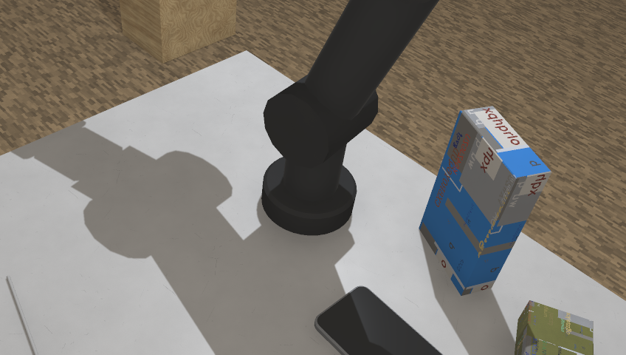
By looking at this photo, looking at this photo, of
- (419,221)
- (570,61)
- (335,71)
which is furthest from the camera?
(570,61)

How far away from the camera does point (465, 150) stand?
60.4 cm

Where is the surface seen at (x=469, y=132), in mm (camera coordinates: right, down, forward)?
(149, -43, 593)

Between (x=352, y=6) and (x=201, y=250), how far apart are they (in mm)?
301

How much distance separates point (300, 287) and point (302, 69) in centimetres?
163.1

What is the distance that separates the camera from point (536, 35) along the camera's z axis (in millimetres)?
2578

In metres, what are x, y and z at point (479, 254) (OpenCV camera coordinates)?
(0.163, 0.075, 0.610)

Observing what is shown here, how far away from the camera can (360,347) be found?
1.925 feet

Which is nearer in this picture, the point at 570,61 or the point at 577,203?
the point at 577,203

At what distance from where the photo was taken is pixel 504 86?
226.7 centimetres

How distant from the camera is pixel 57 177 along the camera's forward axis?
2.330 feet

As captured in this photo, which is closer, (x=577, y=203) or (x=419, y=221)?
(x=419, y=221)

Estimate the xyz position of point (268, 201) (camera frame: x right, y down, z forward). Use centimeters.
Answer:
(-4.9, 2.6, 68.6)

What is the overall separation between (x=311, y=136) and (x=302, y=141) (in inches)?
0.63

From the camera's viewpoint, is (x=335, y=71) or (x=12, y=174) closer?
(x=335, y=71)

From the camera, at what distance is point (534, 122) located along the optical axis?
83.74 inches

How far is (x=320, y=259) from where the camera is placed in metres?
0.669

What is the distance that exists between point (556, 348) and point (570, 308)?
3.75 inches

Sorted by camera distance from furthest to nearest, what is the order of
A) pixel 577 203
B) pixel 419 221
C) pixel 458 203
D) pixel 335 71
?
1. pixel 577 203
2. pixel 419 221
3. pixel 458 203
4. pixel 335 71

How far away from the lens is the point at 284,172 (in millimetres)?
689

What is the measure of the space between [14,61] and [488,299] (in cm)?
186.1

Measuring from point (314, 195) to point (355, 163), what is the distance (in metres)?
0.131

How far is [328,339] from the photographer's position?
0.593 meters
